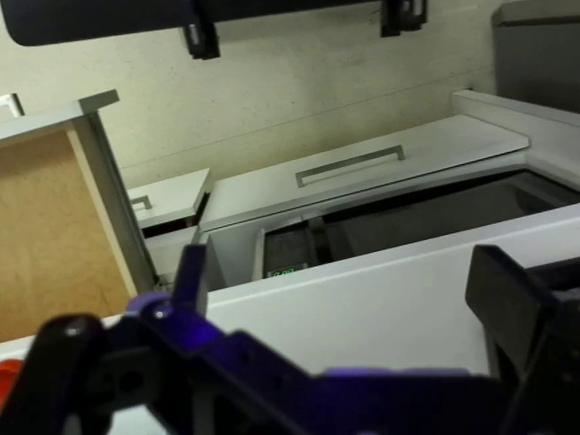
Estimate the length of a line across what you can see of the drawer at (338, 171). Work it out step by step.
Actual size ≈ 69.9 cm
Opposite edges: (206, 206), (503, 128)
Size in pixels = √((503 − 206)² + (206 − 128)²) = 307 px
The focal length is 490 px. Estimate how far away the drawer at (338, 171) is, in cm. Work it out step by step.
Distance = focal length × actual size / size in pixels = 490 × 69.9 / 307 = 111.6 cm
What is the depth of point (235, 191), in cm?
121.6
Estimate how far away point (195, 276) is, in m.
0.134
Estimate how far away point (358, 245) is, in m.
0.803
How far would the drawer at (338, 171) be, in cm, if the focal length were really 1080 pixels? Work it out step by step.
Distance = focal length × actual size / size in pixels = 1080 × 69.9 / 307 = 245.9 cm
